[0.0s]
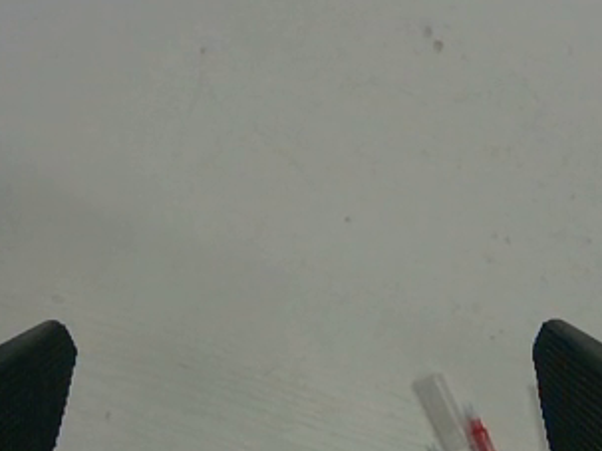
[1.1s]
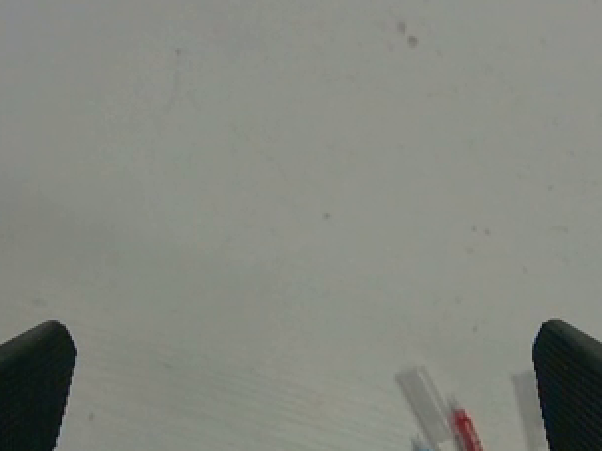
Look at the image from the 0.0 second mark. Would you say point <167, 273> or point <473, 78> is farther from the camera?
point <473, 78>
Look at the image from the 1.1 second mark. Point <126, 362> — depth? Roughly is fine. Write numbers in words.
thirty-seven centimetres
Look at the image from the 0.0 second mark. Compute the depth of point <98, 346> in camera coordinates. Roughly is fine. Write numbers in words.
thirty-seven centimetres
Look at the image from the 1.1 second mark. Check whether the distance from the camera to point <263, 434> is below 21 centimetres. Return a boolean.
false
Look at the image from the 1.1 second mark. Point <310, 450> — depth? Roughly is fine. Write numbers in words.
thirty-eight centimetres
